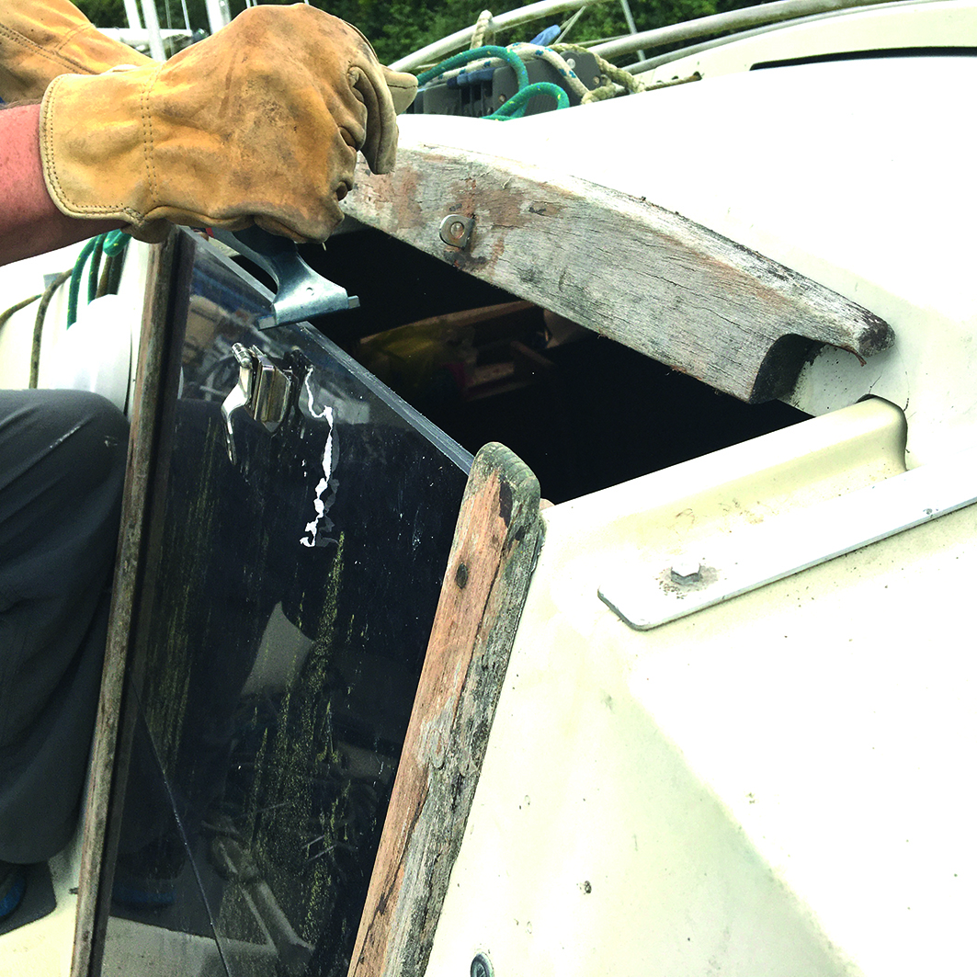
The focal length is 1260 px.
how wide the wooden hatch slide rail at (618, 266) is (centimetres)? Digits only.
=> 10.7
